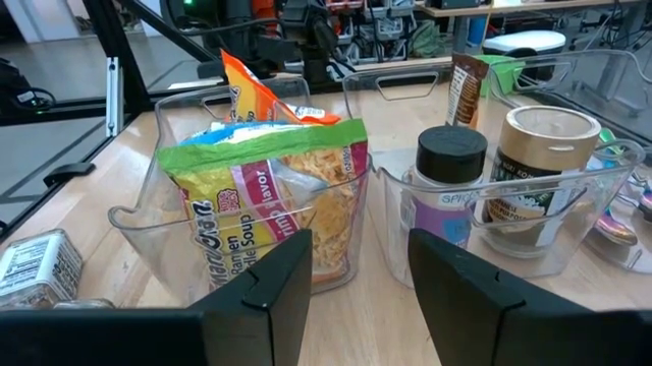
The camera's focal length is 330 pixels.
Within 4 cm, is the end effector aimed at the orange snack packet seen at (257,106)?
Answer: no
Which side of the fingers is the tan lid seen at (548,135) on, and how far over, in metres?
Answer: 0.136 m to the right
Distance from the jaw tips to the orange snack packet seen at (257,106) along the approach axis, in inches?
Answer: 8.3 in
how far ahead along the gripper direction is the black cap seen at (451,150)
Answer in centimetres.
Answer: 10.9 cm
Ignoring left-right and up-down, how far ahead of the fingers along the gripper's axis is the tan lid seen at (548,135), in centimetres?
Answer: 11.9 cm
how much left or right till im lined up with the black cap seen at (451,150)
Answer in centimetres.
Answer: 6.8 cm to the right
